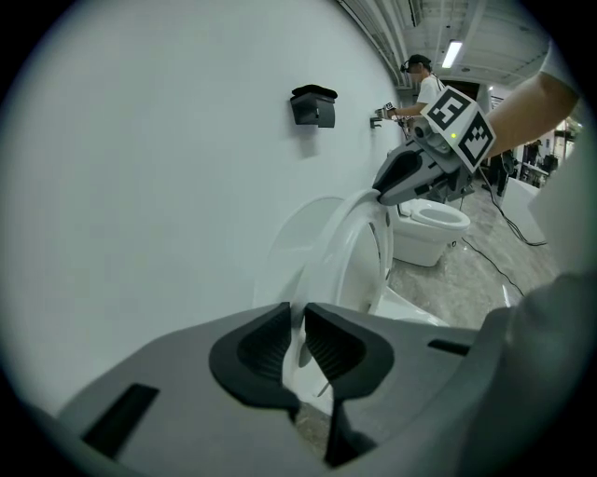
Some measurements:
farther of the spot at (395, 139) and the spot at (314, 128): the spot at (395, 139)
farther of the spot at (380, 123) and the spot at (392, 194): the spot at (380, 123)
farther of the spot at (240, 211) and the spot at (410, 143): the spot at (240, 211)
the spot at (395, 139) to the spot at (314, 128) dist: 92.4 inches
